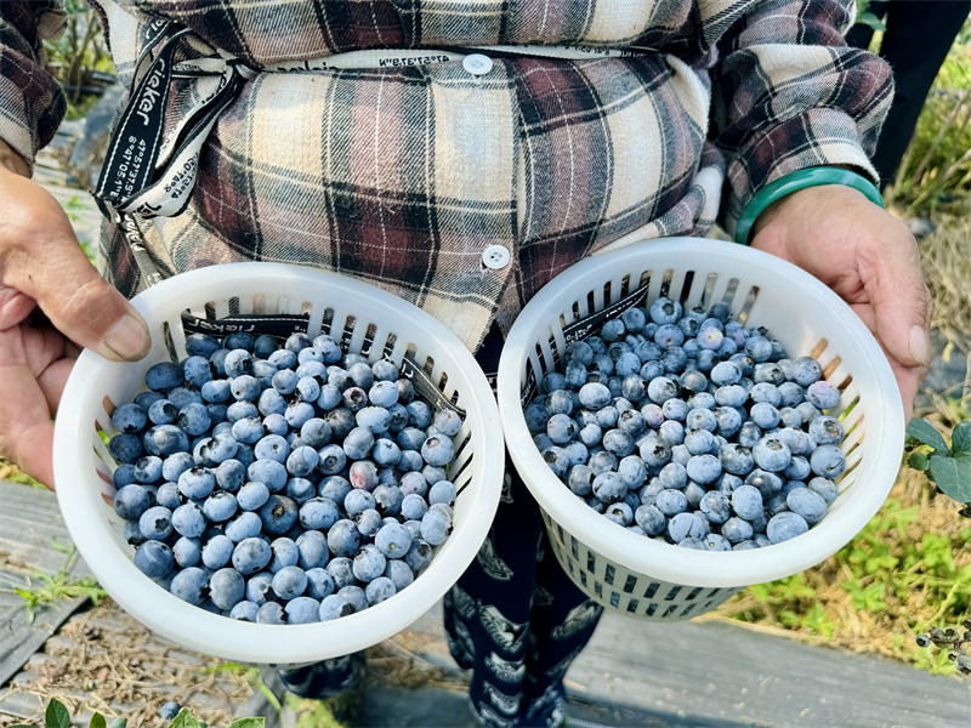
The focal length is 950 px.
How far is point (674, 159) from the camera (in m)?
0.452
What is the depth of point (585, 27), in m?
0.408
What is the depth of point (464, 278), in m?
0.425
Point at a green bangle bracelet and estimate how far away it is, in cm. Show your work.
Pixel: (796, 185)
Endpoints: (739, 215), (866, 177)
Apparent span = √((866 - 739)² + (215 - 177)²) = 133 px
True span ≈ 7.0 cm
Distance from the camera = focal length · true span / apparent span = 950 · 7.0 / 133 = 50.0 cm
